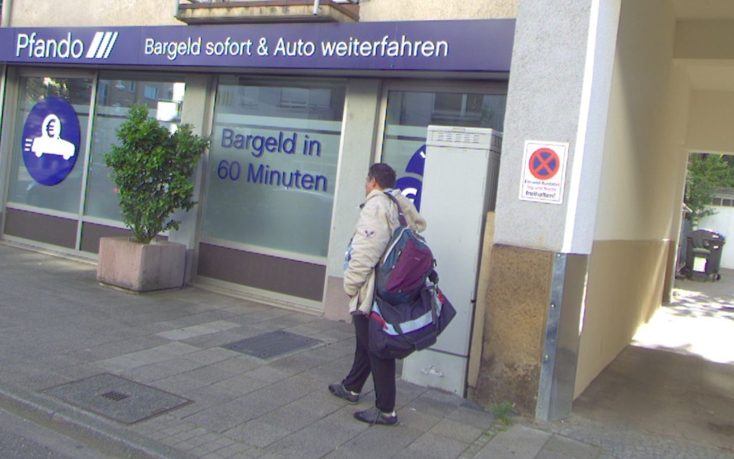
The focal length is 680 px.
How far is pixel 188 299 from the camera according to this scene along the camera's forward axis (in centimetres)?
737

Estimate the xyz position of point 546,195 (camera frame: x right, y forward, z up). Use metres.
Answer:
(1.22, 4.61, 0.22)

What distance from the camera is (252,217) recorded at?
802 centimetres

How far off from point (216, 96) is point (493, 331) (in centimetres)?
464

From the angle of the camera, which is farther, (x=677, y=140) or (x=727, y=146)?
(x=727, y=146)

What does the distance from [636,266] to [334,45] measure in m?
4.28

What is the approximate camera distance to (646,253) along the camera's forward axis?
872cm

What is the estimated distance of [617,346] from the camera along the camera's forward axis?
283 inches

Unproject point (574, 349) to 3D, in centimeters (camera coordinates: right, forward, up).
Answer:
(140, 461, -78)

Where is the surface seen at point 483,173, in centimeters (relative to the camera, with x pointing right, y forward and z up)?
(84, 486, 39)

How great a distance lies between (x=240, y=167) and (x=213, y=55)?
1261 mm

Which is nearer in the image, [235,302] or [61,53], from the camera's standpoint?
[235,302]

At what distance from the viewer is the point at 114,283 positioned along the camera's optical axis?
23.9 feet

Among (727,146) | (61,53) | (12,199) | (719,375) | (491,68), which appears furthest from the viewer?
(727,146)

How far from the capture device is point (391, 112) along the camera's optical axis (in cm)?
707

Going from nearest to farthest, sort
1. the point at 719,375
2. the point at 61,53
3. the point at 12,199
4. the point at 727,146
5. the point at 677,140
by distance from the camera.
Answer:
1. the point at 719,375
2. the point at 61,53
3. the point at 12,199
4. the point at 677,140
5. the point at 727,146

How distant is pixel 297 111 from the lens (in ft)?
33.0

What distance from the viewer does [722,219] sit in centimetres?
2690

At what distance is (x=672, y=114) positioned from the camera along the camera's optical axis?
10.1m

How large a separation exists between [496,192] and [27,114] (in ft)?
24.4

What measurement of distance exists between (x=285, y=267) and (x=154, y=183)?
5.52 ft

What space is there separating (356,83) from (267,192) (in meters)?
1.60

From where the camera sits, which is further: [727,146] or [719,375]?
[727,146]
